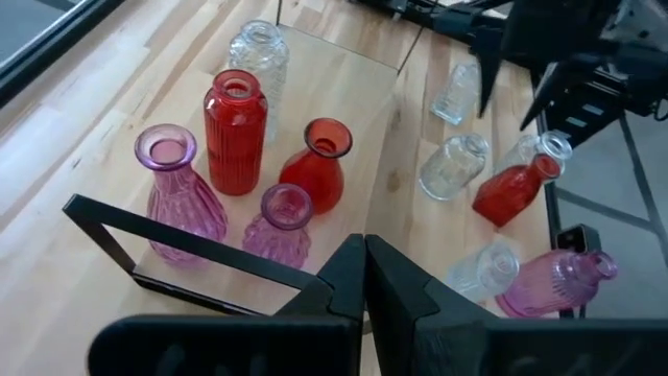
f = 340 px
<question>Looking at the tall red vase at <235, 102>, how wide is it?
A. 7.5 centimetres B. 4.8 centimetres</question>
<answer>B.</answer>
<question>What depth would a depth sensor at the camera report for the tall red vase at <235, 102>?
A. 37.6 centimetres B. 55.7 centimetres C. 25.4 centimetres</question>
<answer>C.</answer>
